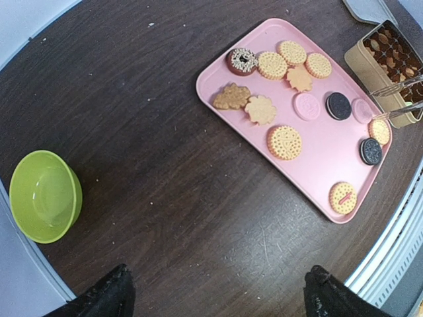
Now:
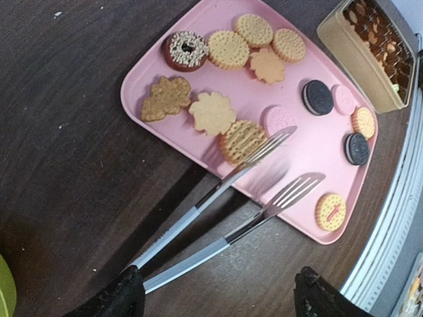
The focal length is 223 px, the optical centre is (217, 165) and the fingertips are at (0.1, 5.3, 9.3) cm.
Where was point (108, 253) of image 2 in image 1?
[165, 191]
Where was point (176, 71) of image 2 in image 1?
[234, 75]
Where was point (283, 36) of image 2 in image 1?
[314, 59]
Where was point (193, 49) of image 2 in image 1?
[247, 60]
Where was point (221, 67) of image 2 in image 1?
[266, 76]
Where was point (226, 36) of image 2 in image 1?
[271, 56]
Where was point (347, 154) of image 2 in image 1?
[362, 154]
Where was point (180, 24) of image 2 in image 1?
[240, 44]
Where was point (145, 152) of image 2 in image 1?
[207, 125]
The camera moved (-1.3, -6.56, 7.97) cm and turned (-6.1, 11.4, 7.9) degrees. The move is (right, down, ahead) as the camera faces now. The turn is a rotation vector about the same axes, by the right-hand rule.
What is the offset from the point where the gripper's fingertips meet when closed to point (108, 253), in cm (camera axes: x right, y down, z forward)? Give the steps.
Same point in image 1: (165, 191)
Lens distortion: too large to triangulate
Estimated depth ≈ 18.2 cm
Right of the camera ≈ -10.3 cm
Down from the camera ≈ 8.3 cm
From the fingertips = (right, down, depth) - fingertips = (-10.3, 8.3, 18.2) - (0.1, 5.3, 9.3) = (-10.4, 3.0, 8.9) cm
Is that point where the fingertips would close? no
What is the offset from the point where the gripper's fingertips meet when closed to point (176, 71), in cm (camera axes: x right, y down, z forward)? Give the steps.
Same point in image 1: (234, 75)
Lens distortion: small
Without the rotation = (234, 75) rotated by (6.1, -11.4, -7.9) degrees = (174, 46)
Disparity in y = 46 - 71 = -25 px
Pixels from centre = 46 - 165 = -119 px
Depth = (focal length * move down - pixels from centre * move ahead) / disparity = (223 * (-6.56) - (-119) * 7.97) / (-25) = (-1462.88 - (-948.43)) / (-25) = -514.45 / (-25) = 20.6 cm
Right of the camera ≈ -4.1 cm
Down from the camera ≈ -9.3 cm
From the fingertips = (right, down, depth) - fingertips = (-4.1, -9.3, 20.6) - (0.1, 5.3, 9.3) = (-4.2, -14.6, 11.3) cm
Is that point where the fingertips would close? no
